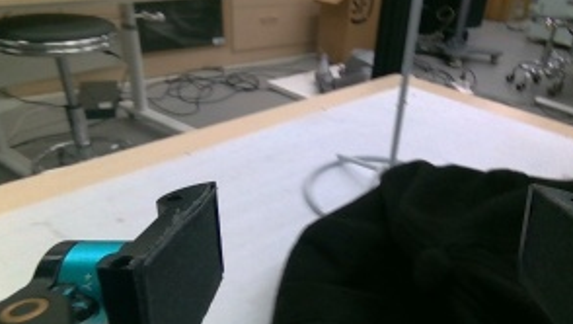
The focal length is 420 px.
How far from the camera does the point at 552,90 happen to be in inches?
117.42

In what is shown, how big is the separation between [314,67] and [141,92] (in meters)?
1.416

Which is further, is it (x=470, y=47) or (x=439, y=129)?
(x=470, y=47)

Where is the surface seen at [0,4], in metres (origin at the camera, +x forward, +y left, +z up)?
(1.163, 0.711, 0.391)

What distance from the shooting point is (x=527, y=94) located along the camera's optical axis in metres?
2.918

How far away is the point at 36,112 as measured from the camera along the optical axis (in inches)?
84.02

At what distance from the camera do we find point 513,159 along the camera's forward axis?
1.503 ft

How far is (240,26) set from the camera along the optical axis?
292.1 cm

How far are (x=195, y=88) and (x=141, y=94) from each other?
1.826ft

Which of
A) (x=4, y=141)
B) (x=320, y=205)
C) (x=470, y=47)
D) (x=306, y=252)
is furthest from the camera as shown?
(x=470, y=47)

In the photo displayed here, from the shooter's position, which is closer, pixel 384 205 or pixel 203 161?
pixel 384 205

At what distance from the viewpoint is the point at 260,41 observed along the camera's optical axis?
10.057 feet

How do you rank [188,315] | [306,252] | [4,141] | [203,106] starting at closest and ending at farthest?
[188,315]
[306,252]
[4,141]
[203,106]

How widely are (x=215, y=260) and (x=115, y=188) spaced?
1.024 ft

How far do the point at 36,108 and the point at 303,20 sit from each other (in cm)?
186.1

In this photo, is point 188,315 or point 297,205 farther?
point 297,205

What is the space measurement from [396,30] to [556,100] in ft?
6.786

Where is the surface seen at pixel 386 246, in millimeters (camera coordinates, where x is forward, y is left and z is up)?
(242, -59, -50)

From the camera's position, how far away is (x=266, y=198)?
1.234ft

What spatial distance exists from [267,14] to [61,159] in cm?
192.3

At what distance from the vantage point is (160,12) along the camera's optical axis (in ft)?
8.551

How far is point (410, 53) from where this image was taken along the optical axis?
323 mm

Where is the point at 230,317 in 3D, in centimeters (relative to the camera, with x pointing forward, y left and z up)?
(25.6, 3.3, -9.4)
